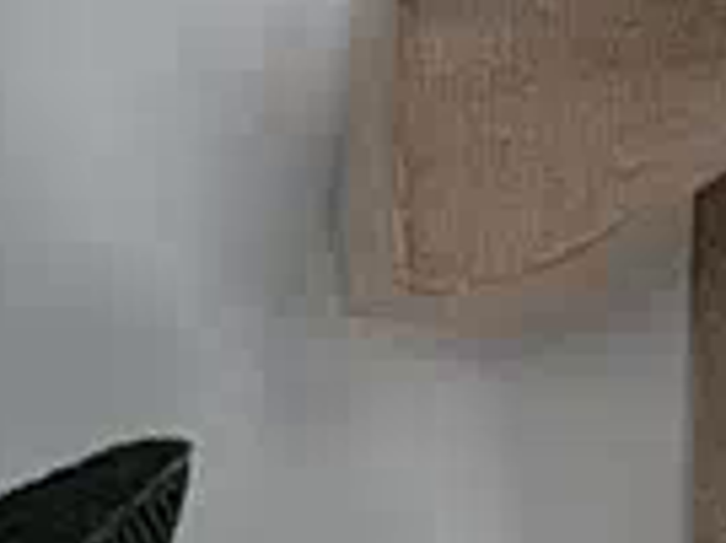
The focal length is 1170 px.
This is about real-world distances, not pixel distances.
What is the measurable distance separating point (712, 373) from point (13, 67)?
0.154 metres

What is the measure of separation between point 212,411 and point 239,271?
0.027 m

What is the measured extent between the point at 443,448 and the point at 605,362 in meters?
0.041

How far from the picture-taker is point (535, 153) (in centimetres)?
24.6

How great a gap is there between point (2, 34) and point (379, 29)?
71 millimetres

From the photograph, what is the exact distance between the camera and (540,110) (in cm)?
24.9

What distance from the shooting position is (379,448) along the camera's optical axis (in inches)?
9.15

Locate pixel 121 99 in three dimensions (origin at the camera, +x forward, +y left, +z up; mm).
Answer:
(235, 44, 33)

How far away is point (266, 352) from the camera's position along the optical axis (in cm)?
23.1

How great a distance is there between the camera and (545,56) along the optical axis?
0.251 m

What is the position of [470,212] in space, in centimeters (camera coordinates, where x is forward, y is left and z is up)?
(24.1, -2.3, 1.2)

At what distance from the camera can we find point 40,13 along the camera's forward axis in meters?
0.234

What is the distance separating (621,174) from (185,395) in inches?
3.80

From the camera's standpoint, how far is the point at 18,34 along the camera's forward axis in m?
0.232

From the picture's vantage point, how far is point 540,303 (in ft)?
0.817

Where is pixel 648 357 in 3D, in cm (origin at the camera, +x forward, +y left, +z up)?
(25.3, -6.3, -1.9)

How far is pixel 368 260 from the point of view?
0.231 m

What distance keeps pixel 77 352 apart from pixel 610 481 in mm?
107
